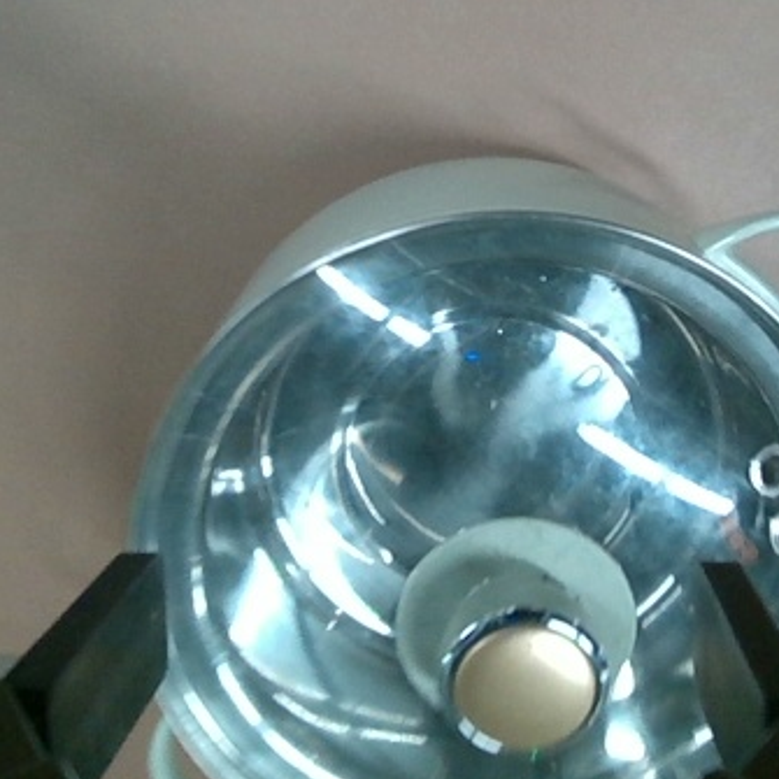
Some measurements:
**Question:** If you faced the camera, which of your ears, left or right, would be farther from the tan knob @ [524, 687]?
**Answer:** right

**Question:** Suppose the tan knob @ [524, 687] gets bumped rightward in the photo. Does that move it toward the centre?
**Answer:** no

